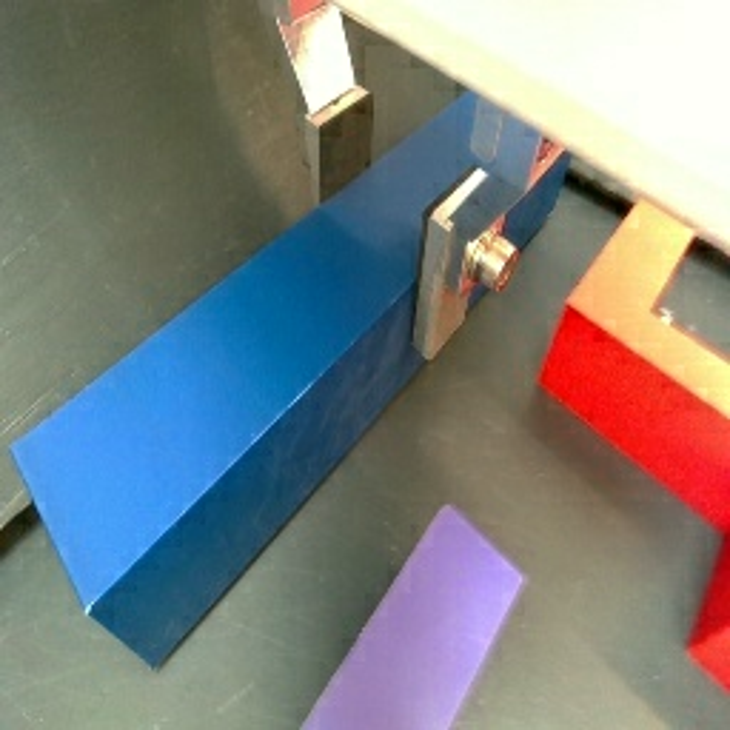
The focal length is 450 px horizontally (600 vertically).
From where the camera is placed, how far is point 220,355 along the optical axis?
0.422 feet

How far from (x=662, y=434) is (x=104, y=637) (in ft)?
0.530

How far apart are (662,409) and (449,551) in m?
0.078

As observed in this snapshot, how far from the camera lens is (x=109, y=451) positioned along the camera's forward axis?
0.371 ft

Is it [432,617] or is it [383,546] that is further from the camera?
[383,546]

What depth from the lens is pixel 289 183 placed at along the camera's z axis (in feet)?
0.572

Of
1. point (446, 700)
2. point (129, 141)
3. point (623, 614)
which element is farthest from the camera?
point (129, 141)

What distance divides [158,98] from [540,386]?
149 mm

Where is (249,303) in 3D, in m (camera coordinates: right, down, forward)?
(-0.033, -0.015, 0.138)

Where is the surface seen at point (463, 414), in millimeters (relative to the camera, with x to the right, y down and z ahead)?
(36, 12, 150)

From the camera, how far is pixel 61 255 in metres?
0.130

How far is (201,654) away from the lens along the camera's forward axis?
0.114 m

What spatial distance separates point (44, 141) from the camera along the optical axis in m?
0.129

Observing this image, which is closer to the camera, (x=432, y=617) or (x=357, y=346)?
(x=432, y=617)

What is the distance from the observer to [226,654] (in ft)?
0.374

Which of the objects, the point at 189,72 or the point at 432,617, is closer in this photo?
the point at 432,617

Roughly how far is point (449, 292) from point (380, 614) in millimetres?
78

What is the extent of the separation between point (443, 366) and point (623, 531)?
0.220 ft

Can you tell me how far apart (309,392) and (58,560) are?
80mm

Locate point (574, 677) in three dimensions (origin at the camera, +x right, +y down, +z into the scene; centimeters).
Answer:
(5.5, 5.8, 11.1)

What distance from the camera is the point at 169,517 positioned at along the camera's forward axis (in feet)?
0.348

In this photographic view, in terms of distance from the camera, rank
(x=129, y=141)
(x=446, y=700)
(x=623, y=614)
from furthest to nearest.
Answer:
(x=129, y=141)
(x=623, y=614)
(x=446, y=700)

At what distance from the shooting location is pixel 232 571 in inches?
4.69
